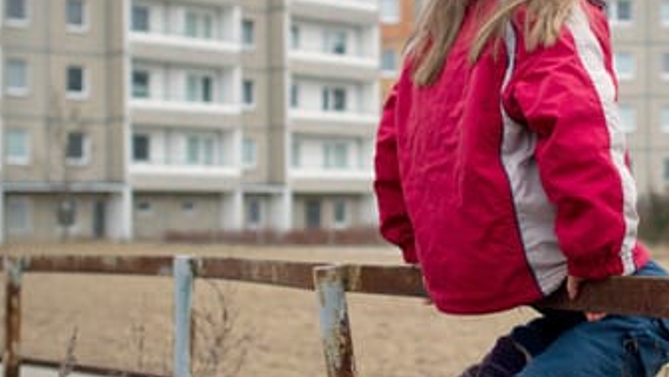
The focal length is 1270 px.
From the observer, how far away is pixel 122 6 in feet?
172

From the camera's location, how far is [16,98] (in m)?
50.8

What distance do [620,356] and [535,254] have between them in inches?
11.5

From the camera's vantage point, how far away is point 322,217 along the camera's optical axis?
61.2 m

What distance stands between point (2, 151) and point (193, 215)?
32.1ft

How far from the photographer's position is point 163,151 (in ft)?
181

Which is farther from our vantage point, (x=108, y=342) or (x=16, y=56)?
(x=16, y=56)

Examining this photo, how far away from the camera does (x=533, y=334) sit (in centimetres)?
274

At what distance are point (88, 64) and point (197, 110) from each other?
17.1 ft

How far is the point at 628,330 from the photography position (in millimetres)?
2551

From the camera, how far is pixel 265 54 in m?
59.0

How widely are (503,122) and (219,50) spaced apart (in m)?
54.0

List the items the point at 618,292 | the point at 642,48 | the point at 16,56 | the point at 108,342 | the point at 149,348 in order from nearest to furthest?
the point at 618,292, the point at 149,348, the point at 108,342, the point at 16,56, the point at 642,48

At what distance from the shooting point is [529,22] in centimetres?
247

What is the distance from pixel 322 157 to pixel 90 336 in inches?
1893

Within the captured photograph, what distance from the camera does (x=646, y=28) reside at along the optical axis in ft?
204

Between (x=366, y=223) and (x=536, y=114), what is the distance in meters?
58.4

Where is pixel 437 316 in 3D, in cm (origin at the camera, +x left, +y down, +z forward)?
(-133, 164, 1630)

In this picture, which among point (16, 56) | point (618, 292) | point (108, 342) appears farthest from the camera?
point (16, 56)

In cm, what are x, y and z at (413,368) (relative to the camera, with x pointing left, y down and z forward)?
(-66, 149, 1061)

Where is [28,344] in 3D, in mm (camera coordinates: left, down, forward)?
(2846, 1447, 12011)

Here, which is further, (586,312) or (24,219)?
(24,219)
